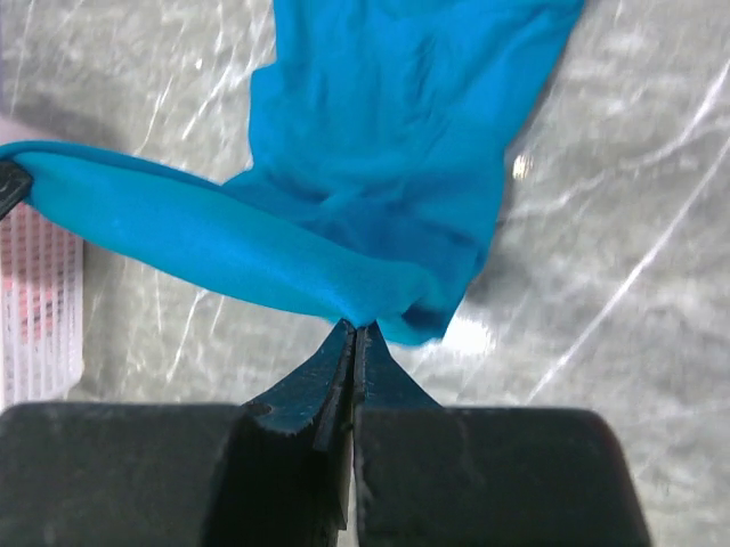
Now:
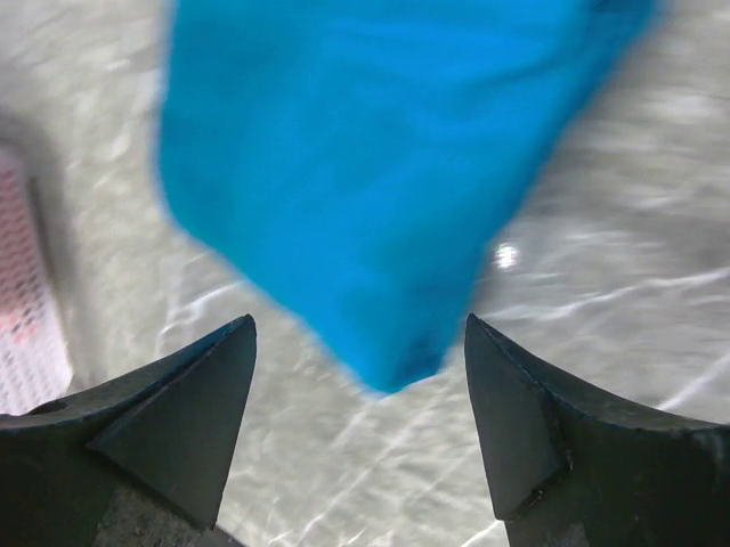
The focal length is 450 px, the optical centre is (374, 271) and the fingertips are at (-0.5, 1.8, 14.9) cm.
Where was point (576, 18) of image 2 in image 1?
out of view
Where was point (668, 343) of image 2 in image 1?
[638, 211]
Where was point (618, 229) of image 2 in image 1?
[593, 128]
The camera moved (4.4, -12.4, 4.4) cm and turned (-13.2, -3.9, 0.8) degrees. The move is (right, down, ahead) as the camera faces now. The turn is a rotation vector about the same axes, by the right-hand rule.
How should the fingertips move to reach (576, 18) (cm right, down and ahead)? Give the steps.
Same point in image 1: out of view, so can't triangulate
Estimated depth ≈ 14.4 cm
Right of the camera ≈ 6.6 cm
Down from the camera ≈ -8.2 cm
From the fingertips = (right, down, depth) - fingertips = (6.6, -8.2, 14.4) - (-0.5, 1.8, 14.9) = (7.1, -10.0, -0.5) cm
Between the fingers? no
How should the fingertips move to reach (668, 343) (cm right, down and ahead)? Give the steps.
Same point in image 1: (638, 211)
Lens distortion: small
Corrected for the turn = (638, 211) rotated by (13.2, 3.9, -0.8) degrees = (698, 90)
Disparity in y = 90 - 343 = -253 px
Pixels from centre = 90 - 271 = -181 px
Depth = (focal length * move down - pixels from centre * move ahead) / disparity = (450 * (-12.4) - (-181) * 4.4) / (-253) = (-5580 - (-796.4)) / (-253) = -4783.6 / (-253) = 18.9 cm
Right of the camera ≈ 12.5 cm
Down from the camera ≈ 3.1 cm
From the fingertips = (right, down, depth) - fingertips = (12.5, 3.1, 18.9) - (-0.5, 1.8, 14.9) = (13.0, 1.3, 4.0) cm
Between the fingers? no
